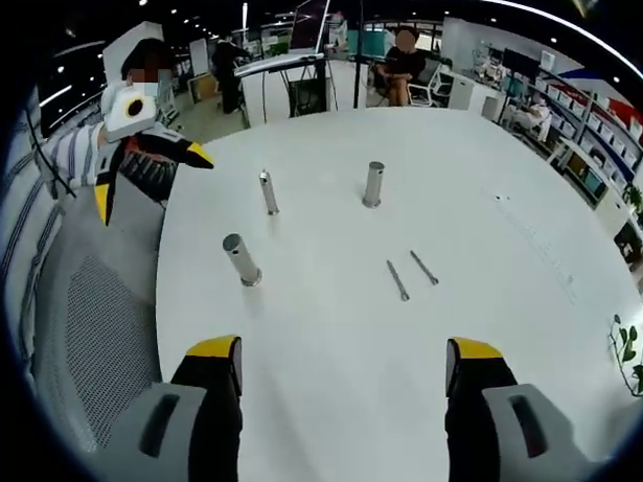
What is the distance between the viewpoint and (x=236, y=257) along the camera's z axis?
0.20 metres

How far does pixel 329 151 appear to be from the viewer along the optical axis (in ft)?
1.37

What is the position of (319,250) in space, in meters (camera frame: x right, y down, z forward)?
(-0.002, 0.011, 0.265)

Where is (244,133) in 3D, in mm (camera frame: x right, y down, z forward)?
(-208, -285, 512)

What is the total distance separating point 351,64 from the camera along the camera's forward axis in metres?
1.56

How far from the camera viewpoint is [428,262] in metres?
0.24

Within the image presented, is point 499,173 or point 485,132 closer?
point 499,173

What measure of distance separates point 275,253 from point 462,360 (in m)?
0.23

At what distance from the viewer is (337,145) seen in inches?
16.92

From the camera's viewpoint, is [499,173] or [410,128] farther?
[410,128]

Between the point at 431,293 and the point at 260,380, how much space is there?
200 millimetres

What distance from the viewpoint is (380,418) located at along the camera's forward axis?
0.473ft

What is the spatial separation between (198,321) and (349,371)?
0.17m

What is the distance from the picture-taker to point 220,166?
408 millimetres

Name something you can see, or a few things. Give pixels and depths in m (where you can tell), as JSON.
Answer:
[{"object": "pins", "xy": [242, 258], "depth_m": 0.203}, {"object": "mesh chair", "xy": [89, 322]}]

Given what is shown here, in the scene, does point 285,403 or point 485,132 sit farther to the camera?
point 485,132

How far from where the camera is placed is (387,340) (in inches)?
7.58

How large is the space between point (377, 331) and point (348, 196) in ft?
0.66
